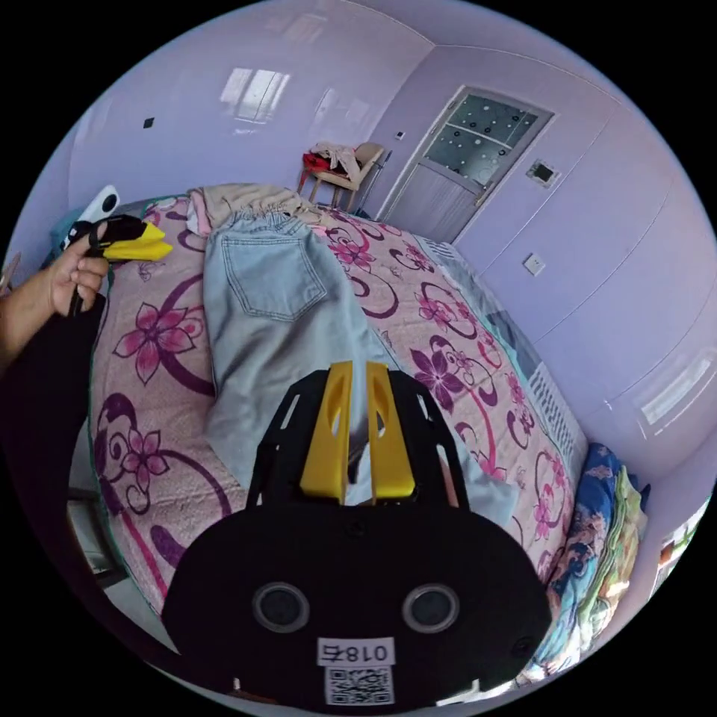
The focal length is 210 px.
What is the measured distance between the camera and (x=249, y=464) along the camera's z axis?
0.176m

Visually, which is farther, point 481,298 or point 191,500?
point 481,298

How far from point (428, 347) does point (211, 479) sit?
42.4cm

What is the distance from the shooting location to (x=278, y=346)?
250mm

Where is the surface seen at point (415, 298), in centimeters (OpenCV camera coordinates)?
(14.3, -17.9, 51.7)

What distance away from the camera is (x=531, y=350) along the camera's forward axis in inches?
32.84

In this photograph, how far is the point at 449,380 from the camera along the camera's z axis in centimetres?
40.3

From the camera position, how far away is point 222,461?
0.563 ft

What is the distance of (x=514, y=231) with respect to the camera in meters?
0.849

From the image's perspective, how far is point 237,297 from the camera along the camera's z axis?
0.254m

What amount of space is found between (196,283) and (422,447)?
363mm

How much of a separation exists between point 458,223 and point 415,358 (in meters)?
1.279

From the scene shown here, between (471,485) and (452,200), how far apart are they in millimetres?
1604

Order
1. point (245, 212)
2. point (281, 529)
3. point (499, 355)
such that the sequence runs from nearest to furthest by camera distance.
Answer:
1. point (281, 529)
2. point (245, 212)
3. point (499, 355)

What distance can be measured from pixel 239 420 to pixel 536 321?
1.305 m

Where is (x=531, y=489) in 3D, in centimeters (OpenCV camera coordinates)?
(40.5, 28.8, 34.9)

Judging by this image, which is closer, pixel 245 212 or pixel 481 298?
pixel 245 212

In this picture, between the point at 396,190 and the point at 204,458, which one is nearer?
the point at 204,458

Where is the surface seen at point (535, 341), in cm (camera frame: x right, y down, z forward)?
(94.3, -14.0, 90.3)

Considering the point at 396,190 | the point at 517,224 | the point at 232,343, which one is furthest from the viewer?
the point at 396,190

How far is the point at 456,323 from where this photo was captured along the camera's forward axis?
21.62 inches

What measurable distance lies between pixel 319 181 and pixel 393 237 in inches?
53.50

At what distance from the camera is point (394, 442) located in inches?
2.93
